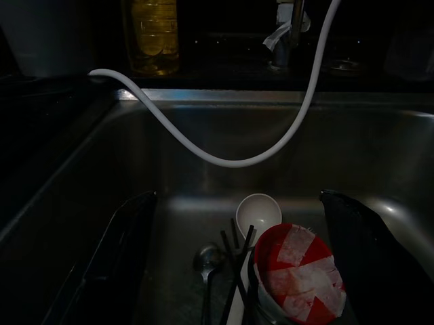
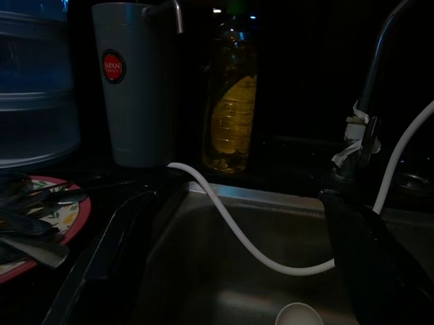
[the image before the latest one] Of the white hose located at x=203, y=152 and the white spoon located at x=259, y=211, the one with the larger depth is the white spoon.
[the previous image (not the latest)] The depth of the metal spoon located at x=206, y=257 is 40.7 centimetres.
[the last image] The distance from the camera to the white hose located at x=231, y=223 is 41.4 centimetres.
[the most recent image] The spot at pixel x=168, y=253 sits 35.3 centimetres from the camera.
